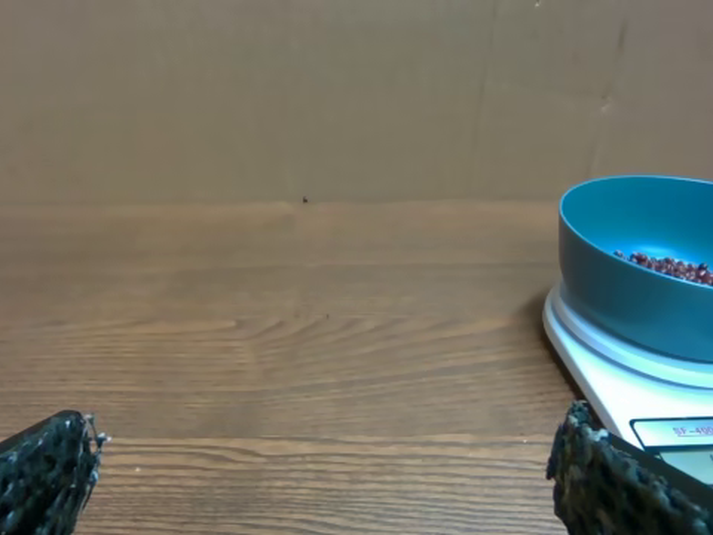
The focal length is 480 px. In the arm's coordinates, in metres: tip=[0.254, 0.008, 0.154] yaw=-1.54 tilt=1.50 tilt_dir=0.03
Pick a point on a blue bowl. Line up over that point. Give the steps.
Blue bowl: at (698, 222)
Where the gripper would land: below the image
Error right in the image ≈ 0.286 m
Error up in the image ≈ 0.271 m
Image right, in the arm's axes = (cos(yaw), sin(yaw)) = (cos(-1.54), sin(-1.54)) = (0.031, -1.000)
Image up, in the arm's axes = (-sin(yaw), cos(yaw)) = (1.000, 0.031)
Move = error right × image right + error up × image up = 0.286 × (0.031, -1.000) + 0.271 × (1.000, 0.031) = (0.280, -0.278) m
Goal = tip + move = (0.254, 0.008) + (0.280, -0.278) = (0.534, -0.270) m
Length of the move = √(0.280² + (-0.278)²) = 0.395 m
Lined up before the move (within 0.02 m)? 0.395 ≥ 0.02, so no
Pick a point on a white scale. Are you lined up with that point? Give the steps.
White scale: at (707, 415)
Where the gripper would land: below the image
Error right in the image ≈ 0.220 m
Error up in the image ≈ 0.130 m
Image right, in the arm's axes = (cos(yaw), sin(yaw)) = (cos(-1.54), sin(-1.54)) = (0.031, -1.000)
Image up, in the arm's axes = (-sin(yaw), cos(yaw)) = (1.000, 0.031)
Move = error right × image right + error up × image up = 0.220 × (0.031, -1.000) + 0.130 × (1.000, 0.031) = (0.137, -0.216) m
Goal = tip + move = (0.254, 0.008) + (0.137, -0.216) = (0.391, -0.208) m
Length of the move = √(0.137² + (-0.216)²) = 0.256 m
Lined up (within 0.02 m)? 0.256 ≥ 0.02, so no
